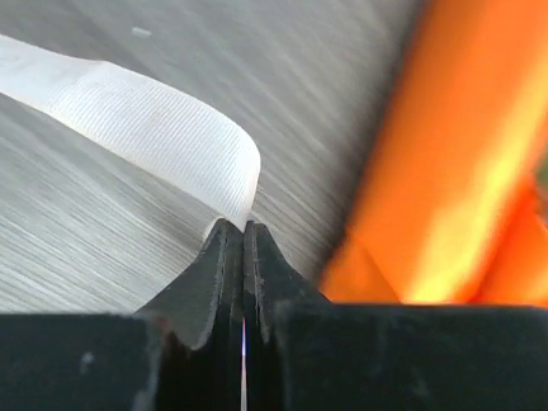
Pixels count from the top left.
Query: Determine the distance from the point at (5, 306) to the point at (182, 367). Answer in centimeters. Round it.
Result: Close to 21 cm.
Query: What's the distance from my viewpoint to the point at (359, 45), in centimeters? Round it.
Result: The point at (359, 45) sits about 26 cm away.
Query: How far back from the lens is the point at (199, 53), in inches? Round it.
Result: The point at (199, 53) sits about 9 in away.
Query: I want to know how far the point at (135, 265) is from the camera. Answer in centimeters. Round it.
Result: The camera is 24 cm from the point at (135, 265).
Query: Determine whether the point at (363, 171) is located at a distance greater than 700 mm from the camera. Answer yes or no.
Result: no
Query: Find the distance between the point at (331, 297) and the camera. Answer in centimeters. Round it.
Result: It's roughly 28 cm from the lens.
